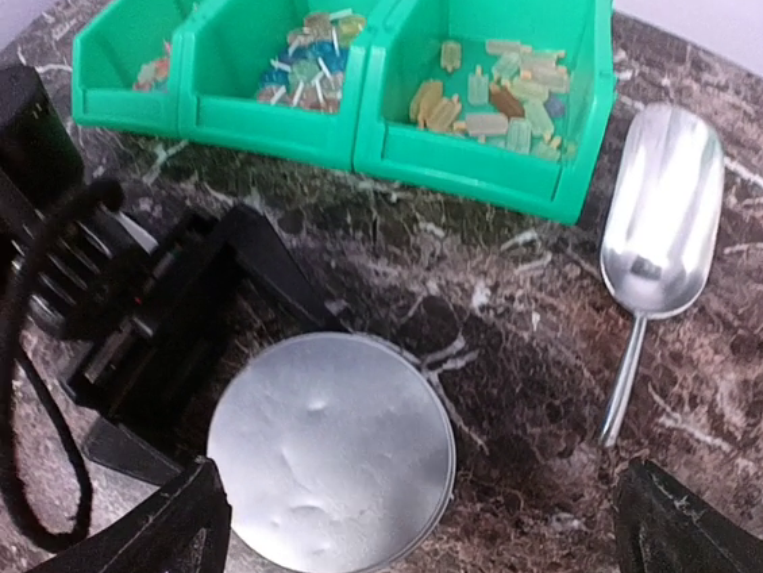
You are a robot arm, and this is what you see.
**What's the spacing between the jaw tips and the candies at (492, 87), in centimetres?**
27.2

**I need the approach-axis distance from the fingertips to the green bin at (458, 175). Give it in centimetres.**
16.5

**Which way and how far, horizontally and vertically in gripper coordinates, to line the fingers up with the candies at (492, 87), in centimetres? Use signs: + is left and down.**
(-4.8, -6.2)

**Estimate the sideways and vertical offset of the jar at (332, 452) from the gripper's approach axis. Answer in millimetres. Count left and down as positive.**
(28, 28)

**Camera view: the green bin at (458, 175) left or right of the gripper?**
right

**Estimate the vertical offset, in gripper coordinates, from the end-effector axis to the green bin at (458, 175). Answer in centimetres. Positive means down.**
-2.5

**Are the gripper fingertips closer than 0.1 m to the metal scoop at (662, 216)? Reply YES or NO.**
NO

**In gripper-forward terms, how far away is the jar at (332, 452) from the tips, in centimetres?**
3.5

